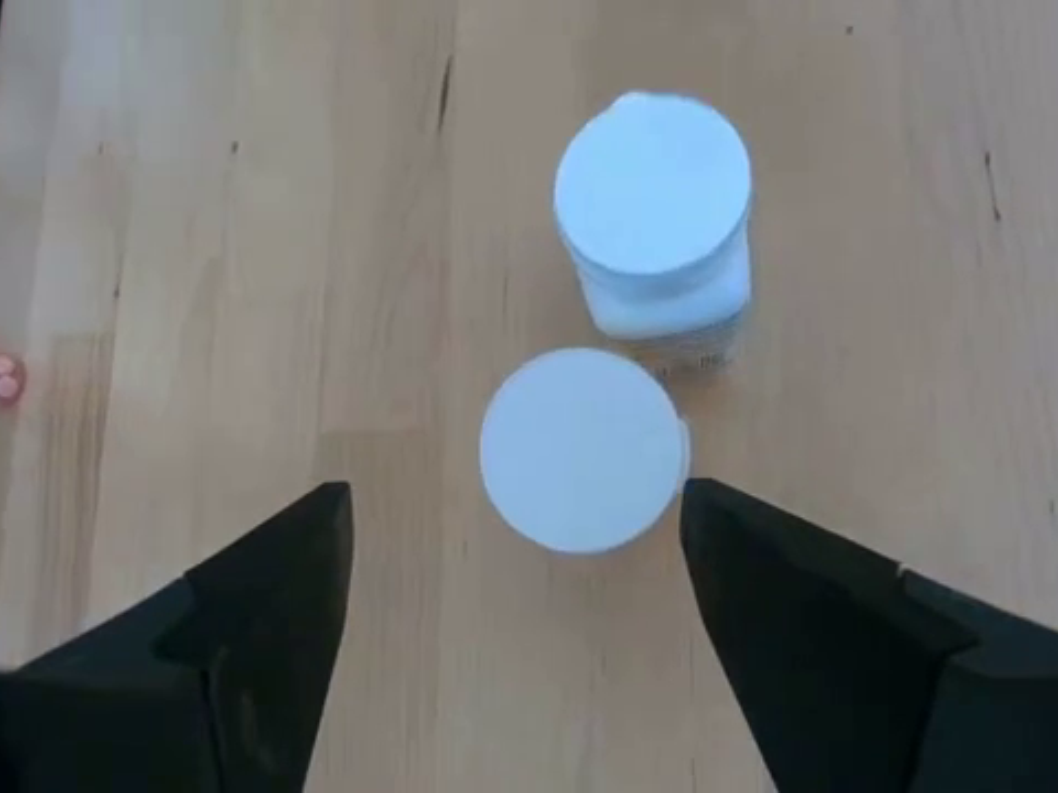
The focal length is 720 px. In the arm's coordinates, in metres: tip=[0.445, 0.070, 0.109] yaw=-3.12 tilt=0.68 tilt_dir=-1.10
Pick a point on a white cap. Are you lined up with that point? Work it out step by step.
White cap: pixel (585, 439)
Where the gripper would land if lowered vertically: (587, 531)
Error right in the picture ≈ 0.000 m
Error up in the picture ≈ 0.020 m
Picture right, in the arm's axes = (cos(yaw), sin(yaw)) = (cos(-3.12), sin(-3.12)) = (-1.000, -0.022)
Picture up, in the arm's axes = (-sin(yaw), cos(yaw)) = (0.022, -1.000)
Move = error right × picture right + error up × picture up = 0.000 × (-1.000, -0.022) + 0.020 × (0.022, -1.000) = (0.000, -0.020) m
Target = tip + move = (0.445, 0.070) + (0.000, -0.020) = (0.445, 0.050) m
Length of the move = √(0.000² + (-0.020)²) = 0.02000 m
Lined up (within 0.02 m)? 0.02000 ≥ 0.02, so no
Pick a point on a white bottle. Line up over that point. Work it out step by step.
White bottle: pixel (653, 188)
Where the gripper would land if lowered vertically: (587, 531)
Error right in the picture ≈ 0.019 m
Error up in the picture ≈ 0.066 m
Picture right, in the arm's axes = (cos(yaw), sin(yaw)) = (cos(-3.12), sin(-3.12)) = (-1.000, -0.022)
Picture up, in the arm's axes = (-sin(yaw), cos(yaw)) = (0.022, -1.000)
Move = error right × picture right + error up × picture up = 0.019 × (-1.000, -0.022) + 0.066 × (0.022, -1.000) = (-0.018, -0.066) m
Target = tip + move = (0.445, 0.070) + (-0.018, -0.066) = (0.427, 0.004) m
Length of the move = √((-0.018)² + (-0.066)²) = 0.068 m
Lined up already (within 0.02 m)? 0.068 ≥ 0.02, so no
